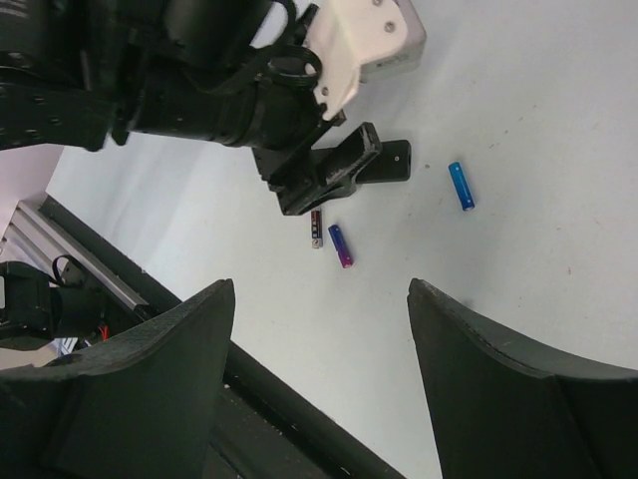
<question>In standard image pixel coordinates, would the check x(the purple battery @ (x=346, y=259)) > x(the blue battery @ (x=455, y=169)) pass?
(A) no
(B) yes</question>
<answer>(A) no</answer>
<question>Hooking the blue battery @ (x=455, y=169) and towing it leftward across the picture would take it which way, away from the centre or toward the centre?
(A) away from the centre
(B) toward the centre</question>
<answer>(B) toward the centre</answer>
